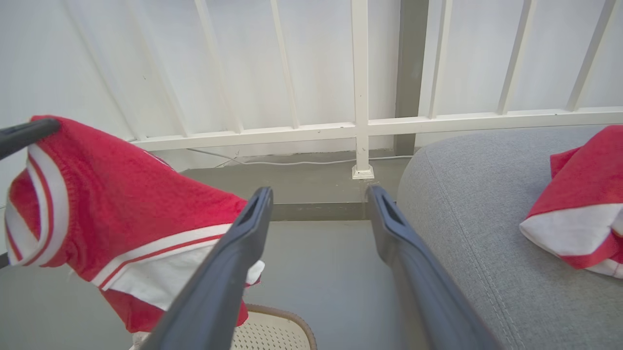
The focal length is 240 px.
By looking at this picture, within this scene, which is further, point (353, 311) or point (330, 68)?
point (330, 68)

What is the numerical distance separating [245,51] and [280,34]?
0.314m

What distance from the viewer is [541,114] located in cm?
60.7

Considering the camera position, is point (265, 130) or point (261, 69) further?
point (261, 69)

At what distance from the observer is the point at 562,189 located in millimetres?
194

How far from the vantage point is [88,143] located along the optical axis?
0.581 ft

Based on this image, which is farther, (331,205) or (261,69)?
(261,69)

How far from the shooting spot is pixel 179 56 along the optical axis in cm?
86.4

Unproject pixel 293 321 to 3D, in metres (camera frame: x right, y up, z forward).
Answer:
(-0.028, -0.234, 0.378)

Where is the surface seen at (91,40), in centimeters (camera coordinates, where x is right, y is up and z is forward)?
(-64.4, 39.5, 66.6)

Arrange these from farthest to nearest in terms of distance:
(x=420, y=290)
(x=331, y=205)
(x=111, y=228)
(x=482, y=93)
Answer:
(x=482, y=93), (x=331, y=205), (x=111, y=228), (x=420, y=290)

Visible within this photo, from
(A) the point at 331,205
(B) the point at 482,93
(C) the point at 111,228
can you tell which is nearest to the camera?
(C) the point at 111,228

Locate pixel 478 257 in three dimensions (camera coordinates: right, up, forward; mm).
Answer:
(168, -84, 235)

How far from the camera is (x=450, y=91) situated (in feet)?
2.662

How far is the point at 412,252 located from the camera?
73 millimetres

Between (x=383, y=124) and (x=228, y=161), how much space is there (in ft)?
2.159

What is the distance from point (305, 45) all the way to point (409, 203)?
67.3cm

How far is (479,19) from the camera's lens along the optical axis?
2.259 ft

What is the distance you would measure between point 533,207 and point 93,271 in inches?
15.46

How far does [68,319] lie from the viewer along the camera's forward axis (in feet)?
1.884

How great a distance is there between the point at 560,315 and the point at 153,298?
13.02 inches

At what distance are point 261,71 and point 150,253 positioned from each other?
82.3 cm

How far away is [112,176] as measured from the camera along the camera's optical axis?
185mm
